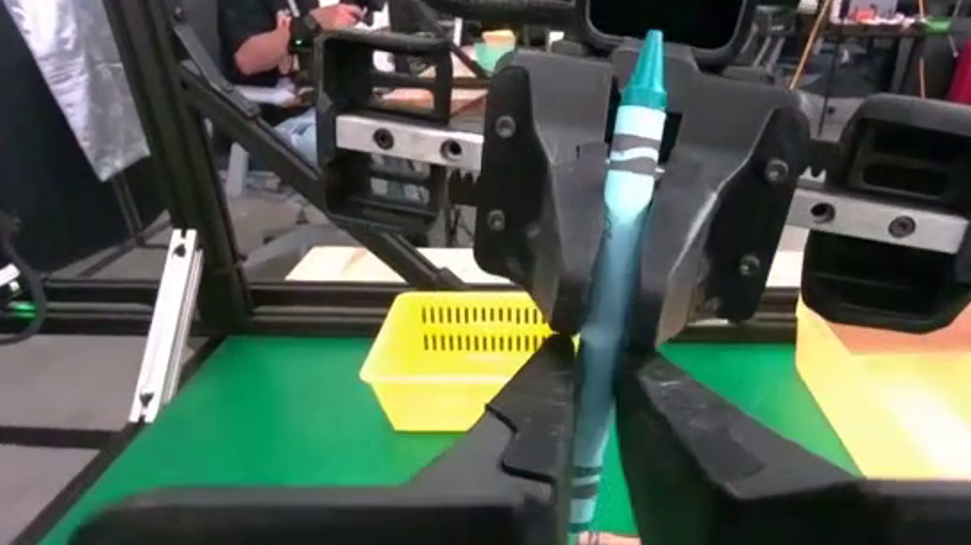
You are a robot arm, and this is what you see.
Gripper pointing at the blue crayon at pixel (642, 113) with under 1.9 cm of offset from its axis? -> no
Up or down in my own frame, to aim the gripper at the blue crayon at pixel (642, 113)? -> up
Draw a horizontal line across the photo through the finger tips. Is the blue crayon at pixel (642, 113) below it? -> no
